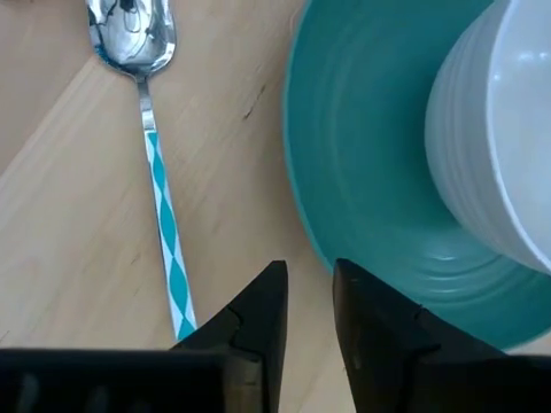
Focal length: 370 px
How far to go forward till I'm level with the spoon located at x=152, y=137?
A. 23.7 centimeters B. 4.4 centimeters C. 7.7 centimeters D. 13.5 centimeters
C
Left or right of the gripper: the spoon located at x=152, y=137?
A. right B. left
B
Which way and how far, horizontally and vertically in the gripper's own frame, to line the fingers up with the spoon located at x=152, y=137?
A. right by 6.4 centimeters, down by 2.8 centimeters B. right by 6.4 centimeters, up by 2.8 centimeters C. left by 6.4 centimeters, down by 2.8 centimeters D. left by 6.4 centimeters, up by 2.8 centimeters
D
